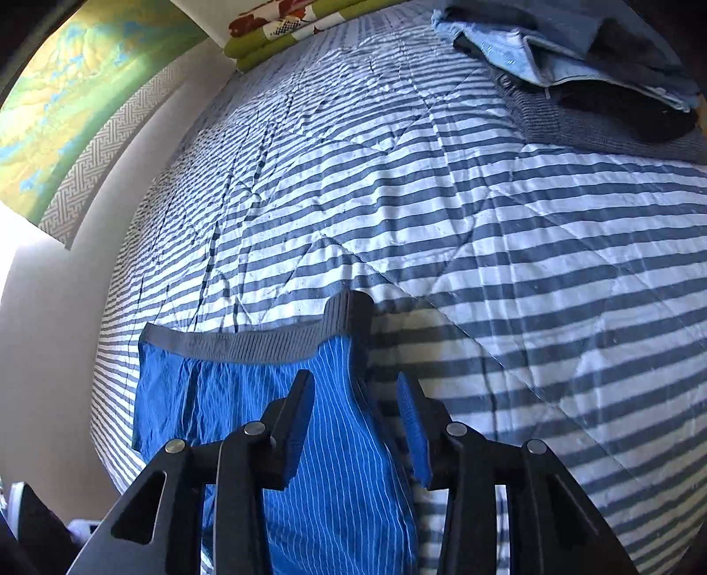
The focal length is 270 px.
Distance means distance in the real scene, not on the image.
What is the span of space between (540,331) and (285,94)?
1.786 ft

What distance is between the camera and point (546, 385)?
117 millimetres

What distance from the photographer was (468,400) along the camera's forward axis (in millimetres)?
135

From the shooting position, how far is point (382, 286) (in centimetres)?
18.1

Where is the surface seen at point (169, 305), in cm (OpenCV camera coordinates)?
(-26.8, -0.1, 32.8)

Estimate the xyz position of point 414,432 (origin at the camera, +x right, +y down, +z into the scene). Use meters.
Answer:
(0.020, 0.042, 0.082)

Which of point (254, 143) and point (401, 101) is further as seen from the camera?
point (254, 143)

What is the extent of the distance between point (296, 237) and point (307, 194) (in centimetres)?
4.9

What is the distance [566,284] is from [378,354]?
0.126 meters

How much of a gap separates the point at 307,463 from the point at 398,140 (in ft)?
0.891

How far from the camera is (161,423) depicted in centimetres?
24.3

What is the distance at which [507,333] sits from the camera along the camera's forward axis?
0.446ft

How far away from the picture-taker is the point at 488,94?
0.191 metres

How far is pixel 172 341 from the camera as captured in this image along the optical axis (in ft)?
0.936

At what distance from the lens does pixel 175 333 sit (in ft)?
0.949

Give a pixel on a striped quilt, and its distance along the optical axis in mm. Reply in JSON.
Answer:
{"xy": [486, 221], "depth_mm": 160}

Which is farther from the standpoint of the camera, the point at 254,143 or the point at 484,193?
the point at 254,143

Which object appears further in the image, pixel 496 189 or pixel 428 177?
pixel 428 177
